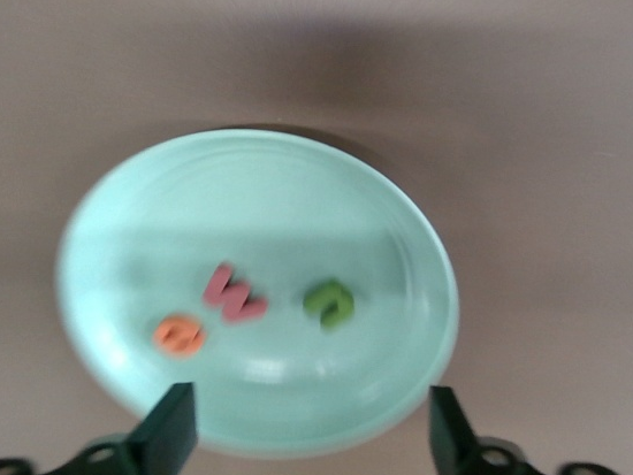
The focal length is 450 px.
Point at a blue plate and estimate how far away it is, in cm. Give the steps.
Pixel: (280, 206)
Edges: (78, 208), (440, 374)
Span in the image = sqrt((440 - 78)^2 + (374 - 208)^2) = 398 px
Actual span ≈ 19.5 cm
Distance from the camera = focal length * actual span / span in the image = 450 * 19.5 / 398 = 22.0 cm
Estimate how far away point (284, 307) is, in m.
0.25
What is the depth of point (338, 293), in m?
0.24
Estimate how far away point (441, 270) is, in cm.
21.4
